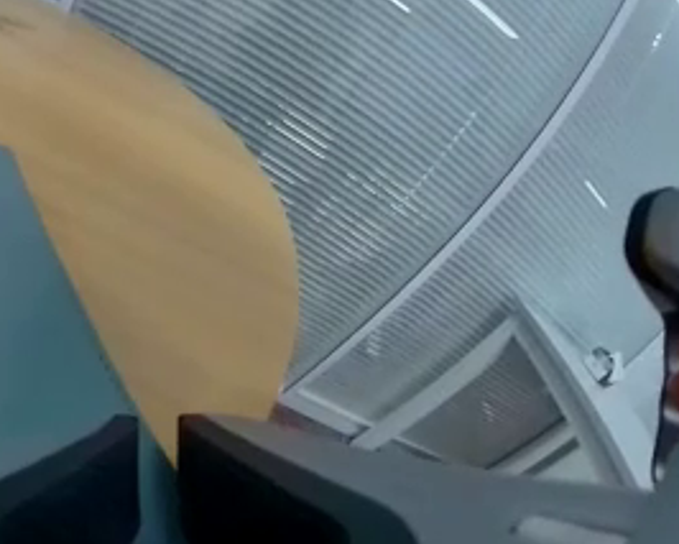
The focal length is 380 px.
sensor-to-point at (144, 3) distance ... 24.6 inches.
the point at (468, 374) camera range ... 51.2 inches.
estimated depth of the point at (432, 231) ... 42.0 inches.
